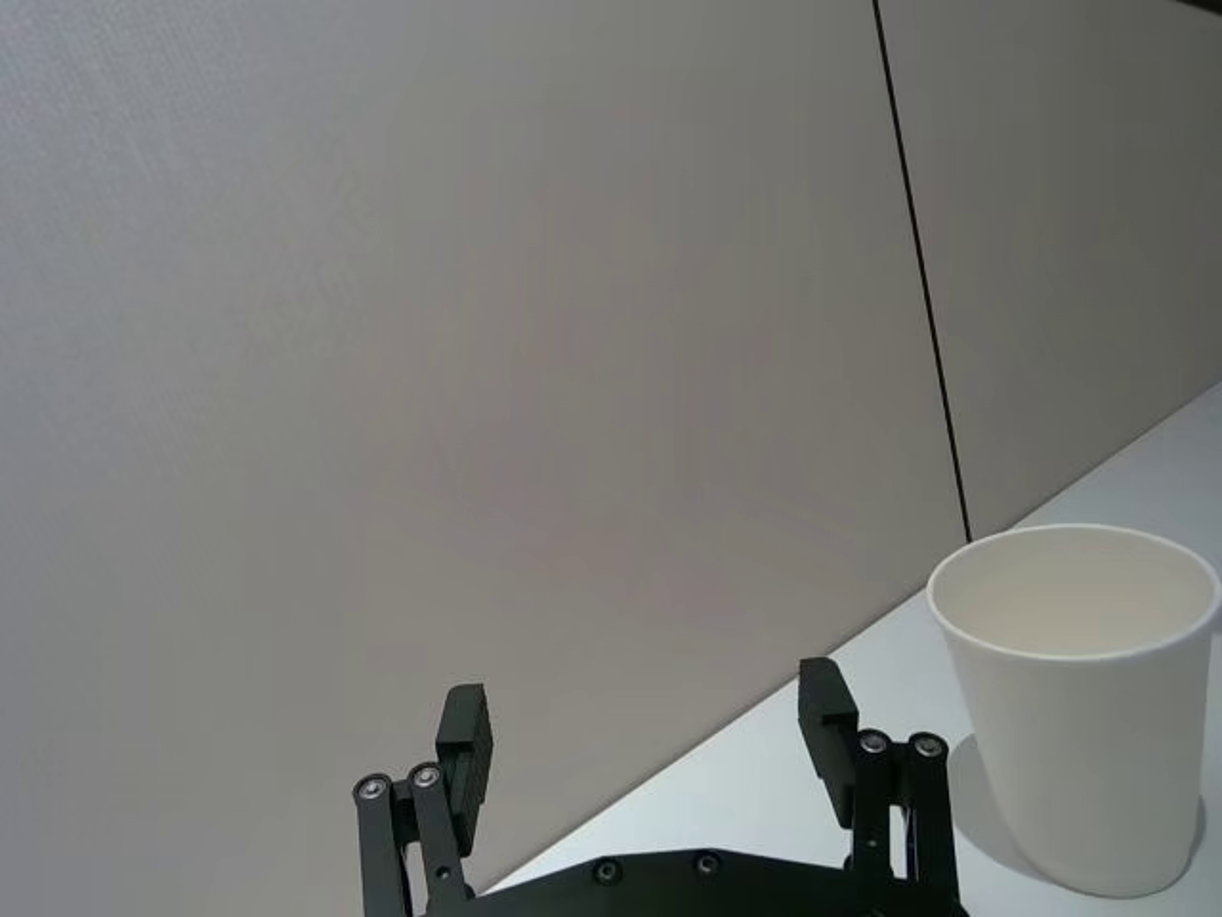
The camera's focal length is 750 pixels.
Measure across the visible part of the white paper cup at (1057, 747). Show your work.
True span ≈ 13.7 cm
Opposite edges: (1044, 876), (1082, 525)
Span in the image = √((1082 - 1044)² + (876 - 525)²) = 353 px
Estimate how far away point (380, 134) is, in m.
0.290
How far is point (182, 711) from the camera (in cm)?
27.6
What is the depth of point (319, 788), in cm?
30.4
